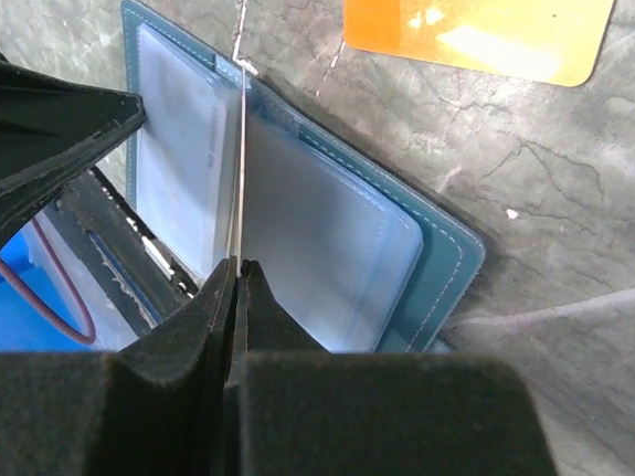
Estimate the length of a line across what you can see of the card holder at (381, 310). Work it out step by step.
True size ≈ 7.5 cm
Edges: (247, 182), (444, 319)
Size in pixels = √((444 − 247)² + (319 − 182)²) = 240 px
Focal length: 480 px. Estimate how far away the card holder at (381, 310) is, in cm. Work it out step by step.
Distance from the camera = focal length × true size ÷ size in pixels = 480 × 7.5 ÷ 240 = 15.0 cm
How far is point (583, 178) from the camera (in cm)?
9.1
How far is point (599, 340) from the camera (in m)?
0.101
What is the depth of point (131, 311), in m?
0.340
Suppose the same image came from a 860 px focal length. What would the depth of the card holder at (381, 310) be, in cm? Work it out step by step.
Distance from the camera = focal length × true size ÷ size in pixels = 860 × 7.5 ÷ 240 = 26.9 cm
